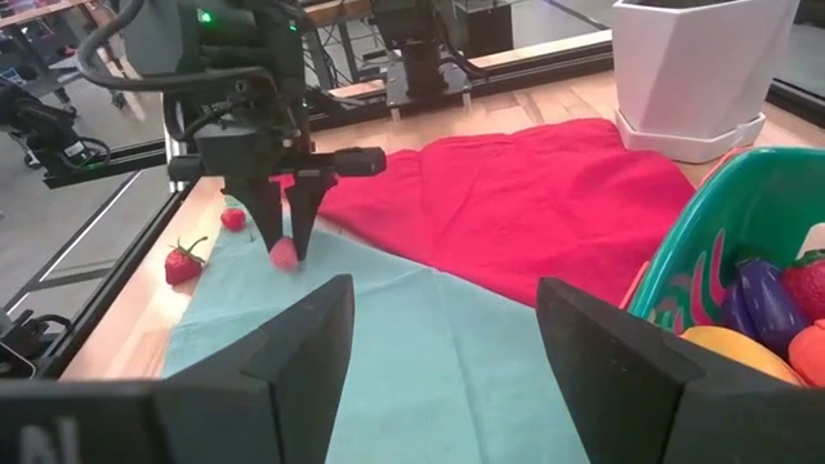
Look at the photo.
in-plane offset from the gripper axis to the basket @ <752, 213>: 198 millimetres right / 24 millimetres down
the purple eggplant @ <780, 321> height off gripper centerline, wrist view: 69 millimetres down
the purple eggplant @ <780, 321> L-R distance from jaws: 188 millimetres right
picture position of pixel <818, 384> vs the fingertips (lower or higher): lower
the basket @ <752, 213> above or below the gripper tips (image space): above
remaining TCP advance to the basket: 145 millimetres
